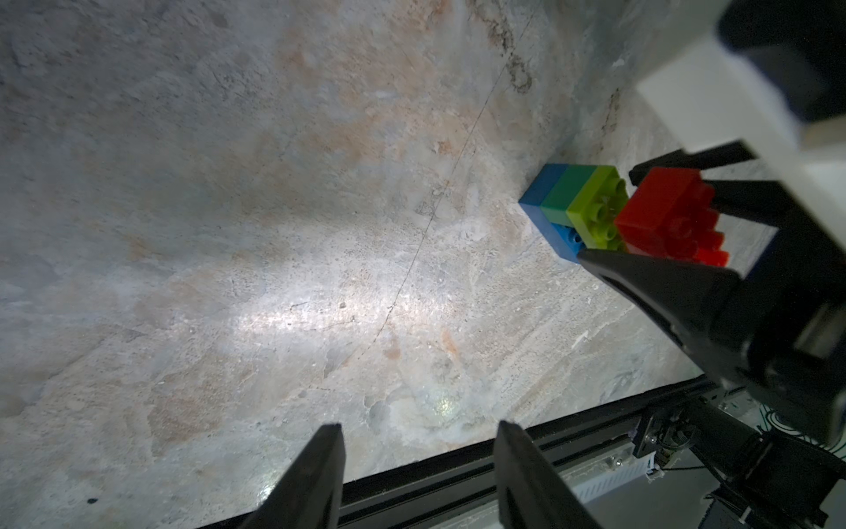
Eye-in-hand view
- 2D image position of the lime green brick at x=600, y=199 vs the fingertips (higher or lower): higher
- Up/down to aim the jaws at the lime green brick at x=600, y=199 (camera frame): up
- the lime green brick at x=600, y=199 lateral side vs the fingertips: right
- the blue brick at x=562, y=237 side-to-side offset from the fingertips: right: 10 cm
